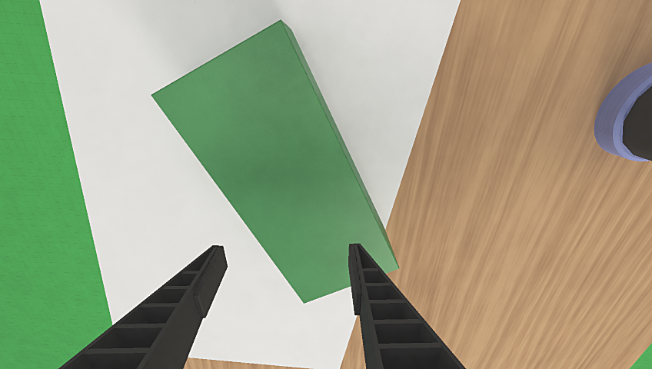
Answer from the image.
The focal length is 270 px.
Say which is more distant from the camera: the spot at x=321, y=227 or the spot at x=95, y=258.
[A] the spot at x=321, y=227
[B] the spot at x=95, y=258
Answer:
[B] the spot at x=95, y=258
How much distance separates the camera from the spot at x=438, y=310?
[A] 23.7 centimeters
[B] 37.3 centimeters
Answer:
[B] 37.3 centimeters
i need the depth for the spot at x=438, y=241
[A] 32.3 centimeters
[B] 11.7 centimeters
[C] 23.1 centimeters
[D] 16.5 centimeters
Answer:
[A] 32.3 centimeters
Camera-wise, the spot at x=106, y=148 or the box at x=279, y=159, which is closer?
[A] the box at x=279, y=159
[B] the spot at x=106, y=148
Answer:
[A] the box at x=279, y=159
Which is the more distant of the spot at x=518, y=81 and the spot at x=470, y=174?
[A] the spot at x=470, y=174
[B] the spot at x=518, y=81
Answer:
[A] the spot at x=470, y=174
